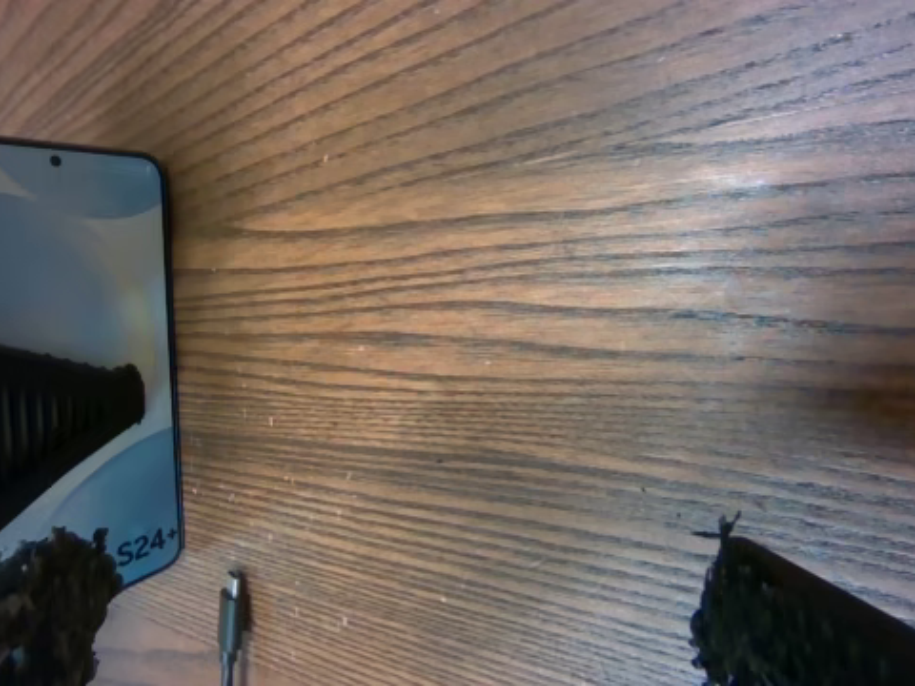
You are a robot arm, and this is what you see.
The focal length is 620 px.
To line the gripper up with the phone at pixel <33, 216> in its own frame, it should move 114 mm to the left and 29 mm up.
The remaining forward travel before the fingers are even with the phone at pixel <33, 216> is 110 mm.
